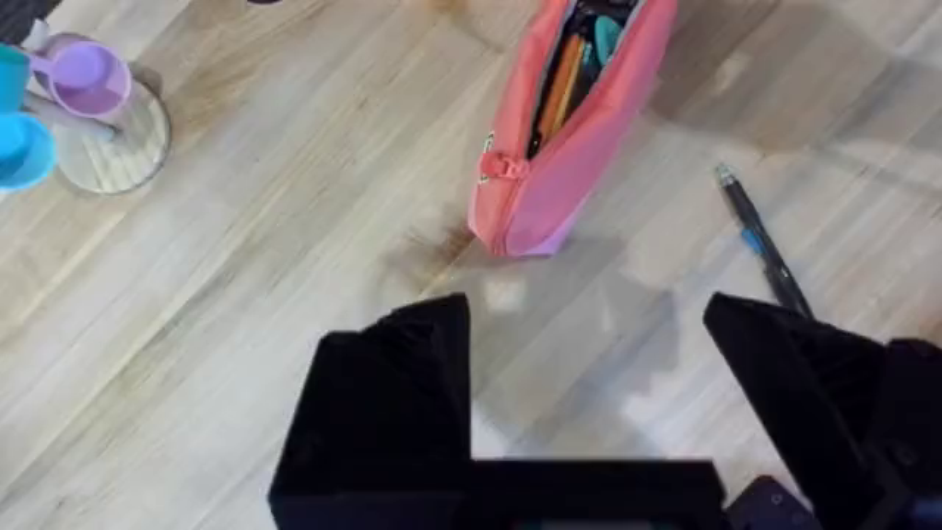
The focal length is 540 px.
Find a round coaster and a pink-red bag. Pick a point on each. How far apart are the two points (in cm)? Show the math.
Round coaster: pixel (106, 167), depth ≈ 45.2 cm
Pink-red bag: pixel (532, 192), depth ≈ 34.7 cm
Offset in the image plane ≈ 34.8 cm
Depth offset = 45.2 - 34.7 = 10.5 cm
Total distance = sqrt(offset in the image plane^2 + depth offset^2) = sqrt(34.8^2 + 10.5^2) = 36.3 cm
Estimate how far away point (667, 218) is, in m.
0.429
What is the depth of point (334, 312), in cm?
44.3
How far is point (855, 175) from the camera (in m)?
0.420
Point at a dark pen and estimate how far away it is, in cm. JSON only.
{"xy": [783, 284], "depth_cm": 41.3}
